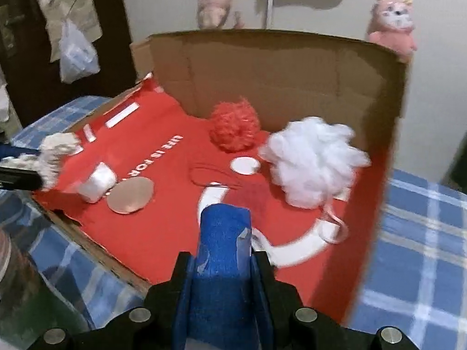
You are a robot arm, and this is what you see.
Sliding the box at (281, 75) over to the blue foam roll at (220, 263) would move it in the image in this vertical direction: down.
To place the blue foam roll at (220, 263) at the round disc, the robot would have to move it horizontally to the left in the image.
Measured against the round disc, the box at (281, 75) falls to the right in the image.
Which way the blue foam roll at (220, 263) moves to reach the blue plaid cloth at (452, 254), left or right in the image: right.
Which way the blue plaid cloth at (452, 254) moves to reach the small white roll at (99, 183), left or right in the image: left.
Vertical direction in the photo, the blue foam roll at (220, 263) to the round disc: up.
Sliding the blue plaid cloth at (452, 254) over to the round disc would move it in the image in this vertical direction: up.
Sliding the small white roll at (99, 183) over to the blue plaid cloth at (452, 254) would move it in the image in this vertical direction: down.
